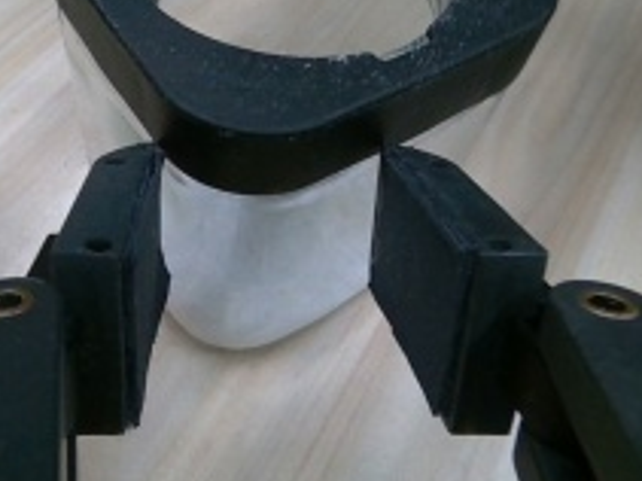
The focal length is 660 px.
the surface at column 144, row 470 z distance from camera (cm):
14.0
est. distance the black collar near column 284, row 117 to the surface at column 74, row 120 (cm):
11.6
the black collar near column 284, row 117 distance from lens (cm):
9.5
depth reading for the surface at column 74, row 120 (cm):
18.7
distant one of the surface at column 540, row 217, the surface at column 135, row 38:
surface at column 540, row 217
depth reading for the surface at column 321, row 433 (cm):
15.2
